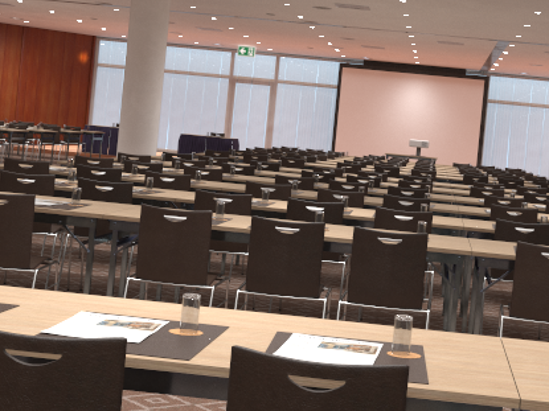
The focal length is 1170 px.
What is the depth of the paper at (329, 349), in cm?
345.5
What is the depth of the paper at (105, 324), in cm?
348.7
